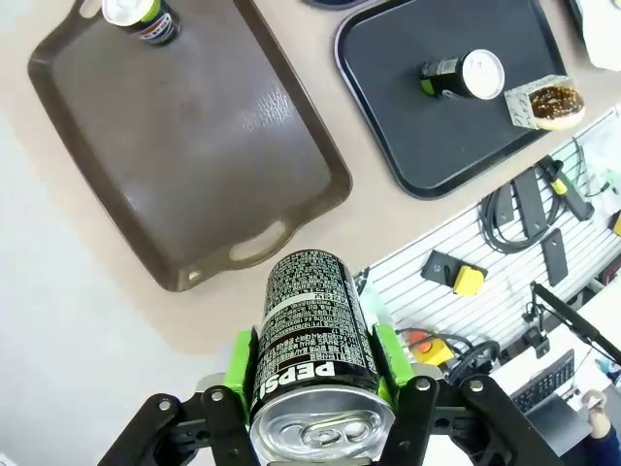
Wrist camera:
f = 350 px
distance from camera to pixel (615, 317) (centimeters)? 80.7 centimeters
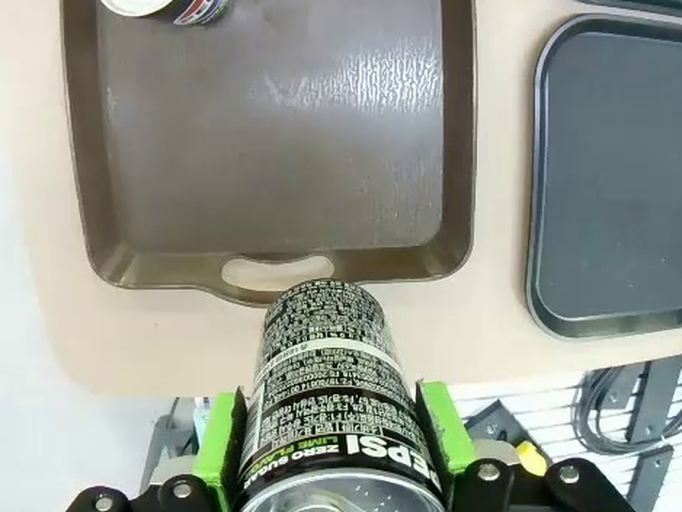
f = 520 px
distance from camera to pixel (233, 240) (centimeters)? 39.3 centimeters
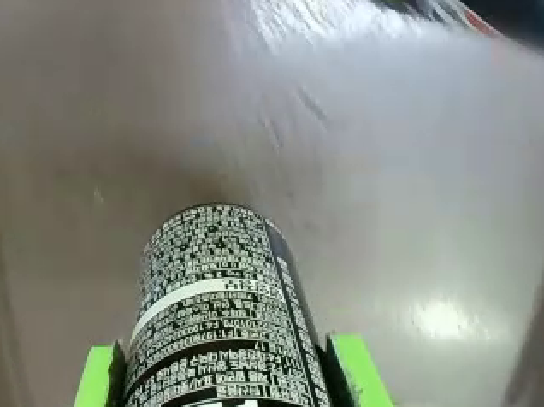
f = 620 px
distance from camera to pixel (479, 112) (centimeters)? 23.7 centimeters
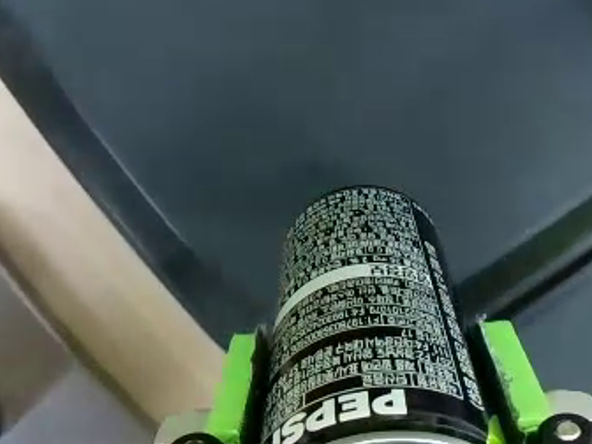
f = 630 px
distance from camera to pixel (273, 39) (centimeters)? 22.8 centimeters
